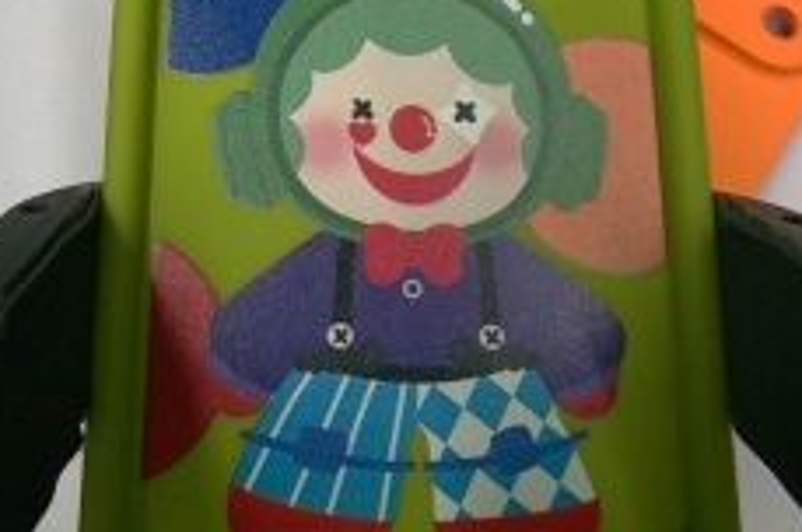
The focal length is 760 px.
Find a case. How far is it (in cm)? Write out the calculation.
Location: (411, 407)
Edge pixels: (106, 171), (705, 171)
Apparent span = 705 - 106 = 599 px
True span ≈ 6.5 cm
Depth = focal length × true span / apparent span = 760 × 6.5 / 599 = 8.2 cm
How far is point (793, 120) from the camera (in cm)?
16.3
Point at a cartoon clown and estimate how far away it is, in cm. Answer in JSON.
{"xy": [411, 127], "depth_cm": 8.4}
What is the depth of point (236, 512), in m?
0.076
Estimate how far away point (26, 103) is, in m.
0.172
